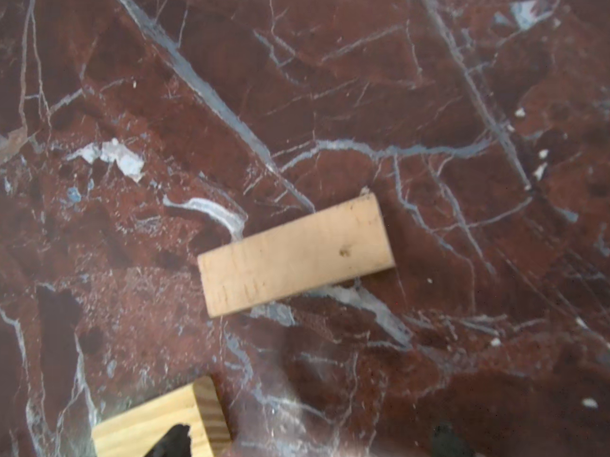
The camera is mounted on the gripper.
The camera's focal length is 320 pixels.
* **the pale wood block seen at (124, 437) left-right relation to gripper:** Left.
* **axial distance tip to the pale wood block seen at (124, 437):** 1.2 inches.
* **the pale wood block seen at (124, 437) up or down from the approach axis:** Down.
